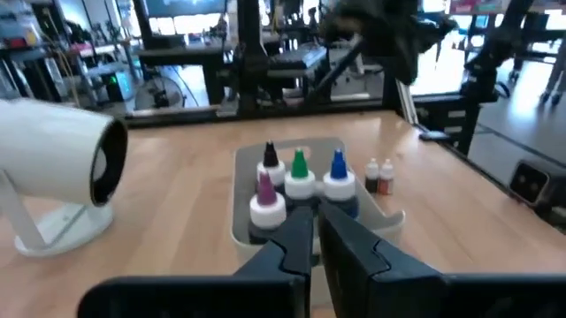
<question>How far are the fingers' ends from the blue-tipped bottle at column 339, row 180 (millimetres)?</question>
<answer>roughly 137 mm</answer>
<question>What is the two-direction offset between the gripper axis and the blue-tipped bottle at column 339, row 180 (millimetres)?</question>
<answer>35 mm to the right, 42 mm down</answer>
